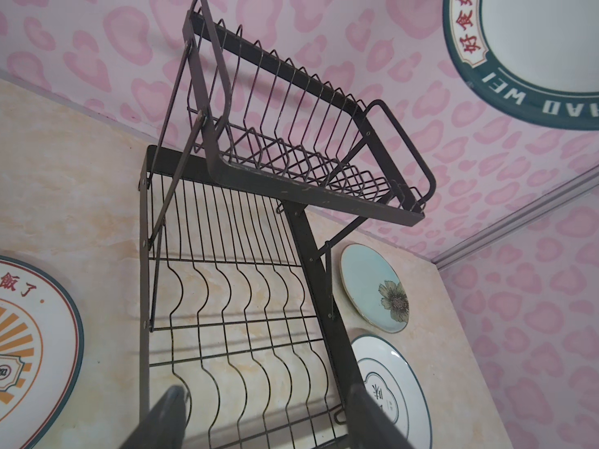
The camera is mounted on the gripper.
Along the camera's viewing axis, the navy lettered-rim plate located at x=566, y=68 is 19.5 centimetres out.
The sideways and vertical offset from the gripper's axis to the navy lettered-rim plate located at x=566, y=68 is 21.5 centimetres right and 10.5 centimetres up.
The lateral correction needed for the black dish rack located at x=246, y=335 is to the left.
Projected onto the approach axis, the distance from the fingertips to the black dish rack located at x=246, y=335 comes to 23.8 centimetres.
